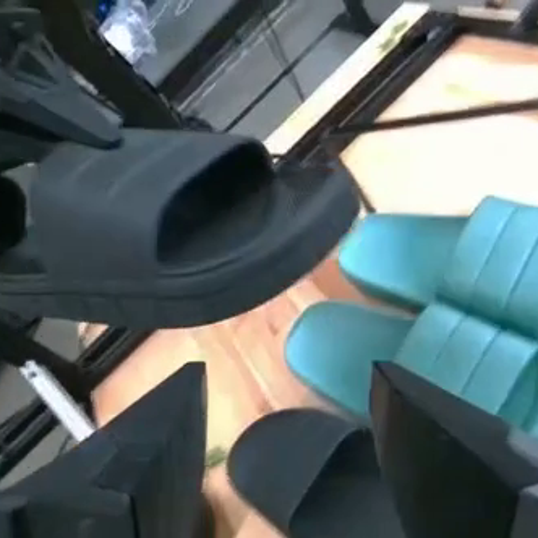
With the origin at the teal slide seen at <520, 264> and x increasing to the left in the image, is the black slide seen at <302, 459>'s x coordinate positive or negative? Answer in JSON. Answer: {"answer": "positive"}
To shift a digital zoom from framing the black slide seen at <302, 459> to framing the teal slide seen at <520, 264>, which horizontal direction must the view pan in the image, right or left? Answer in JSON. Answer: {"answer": "right"}
